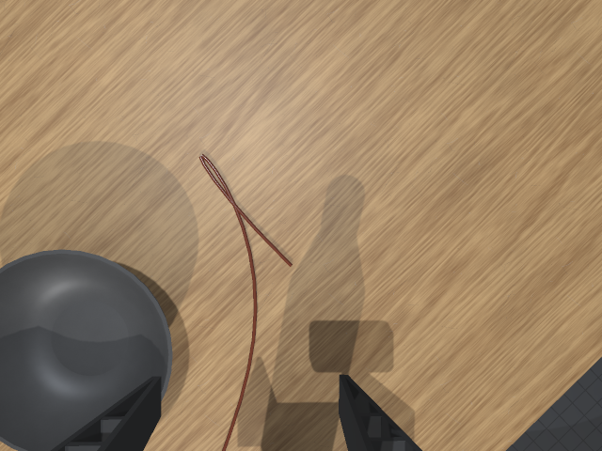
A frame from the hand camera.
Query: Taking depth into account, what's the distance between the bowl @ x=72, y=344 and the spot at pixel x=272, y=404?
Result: 179 millimetres
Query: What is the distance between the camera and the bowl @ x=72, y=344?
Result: 368 millimetres
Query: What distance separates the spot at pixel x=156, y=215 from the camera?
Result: 371 millimetres
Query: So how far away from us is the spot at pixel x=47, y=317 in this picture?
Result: 365 millimetres
